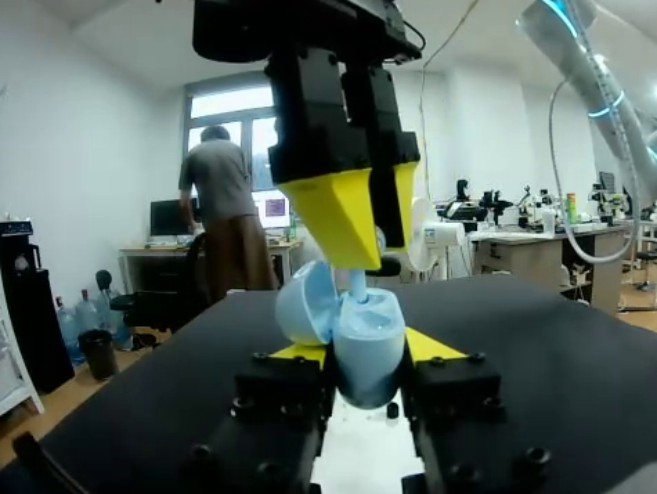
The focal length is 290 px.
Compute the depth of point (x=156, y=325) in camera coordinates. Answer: 138.6 centimeters.
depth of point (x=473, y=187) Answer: 249.7 centimeters.
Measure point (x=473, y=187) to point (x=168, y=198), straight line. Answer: 319.8 centimeters.
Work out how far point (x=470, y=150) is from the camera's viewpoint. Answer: 245.8 centimeters.
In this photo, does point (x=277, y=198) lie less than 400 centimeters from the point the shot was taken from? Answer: Yes.
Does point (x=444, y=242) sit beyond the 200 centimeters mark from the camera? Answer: No.
